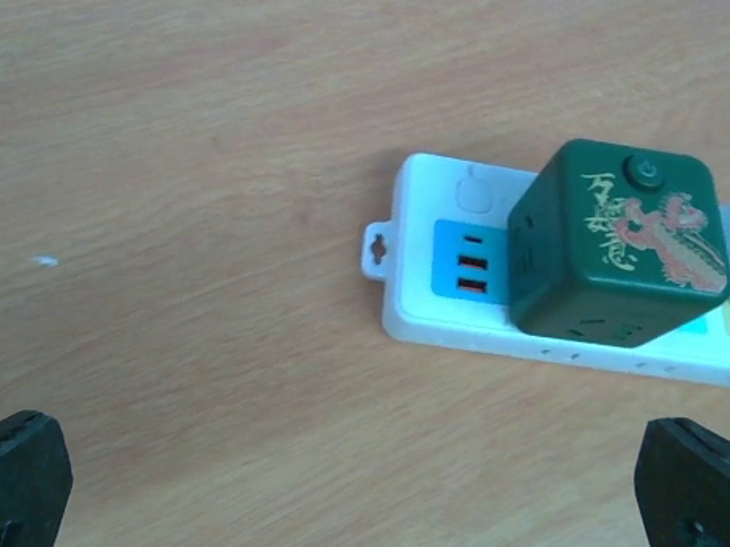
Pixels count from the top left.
To keep a napkin apart from the green cube located at column 615, row 237, which side of the photo, left or right, should it be placed on?
(a) right
(b) left
b
Someone directly in front of the camera, looking back at it, wants to face the green cube located at column 615, row 237. Should they turn right or left?
(a) right
(b) left
b
